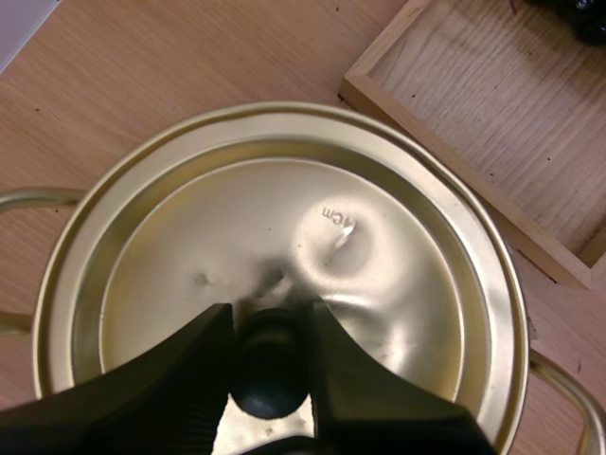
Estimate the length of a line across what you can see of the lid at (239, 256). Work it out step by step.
Real size ≈ 16.0 cm
Edges: (61, 236), (518, 289)
Size in the image = √((518 − 61)² + (289 − 236)²) = 460 px
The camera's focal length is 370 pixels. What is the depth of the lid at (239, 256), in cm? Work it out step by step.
Depth = focal length × real size ÷ size in the image = 370 × 16.0 ÷ 460 = 12.9 cm
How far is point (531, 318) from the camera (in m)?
0.203
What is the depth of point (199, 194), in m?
0.128
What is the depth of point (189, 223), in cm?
12.8
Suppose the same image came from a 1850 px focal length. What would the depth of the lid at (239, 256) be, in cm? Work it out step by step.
Depth = focal length × real size ÷ size in the image = 1850 × 16.0 ÷ 460 = 64.3 cm
